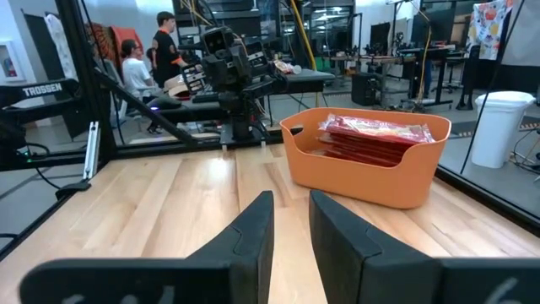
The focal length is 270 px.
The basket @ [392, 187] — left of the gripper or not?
Nope

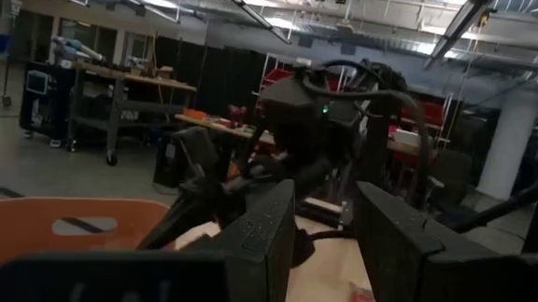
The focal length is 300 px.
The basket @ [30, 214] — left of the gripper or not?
Yep

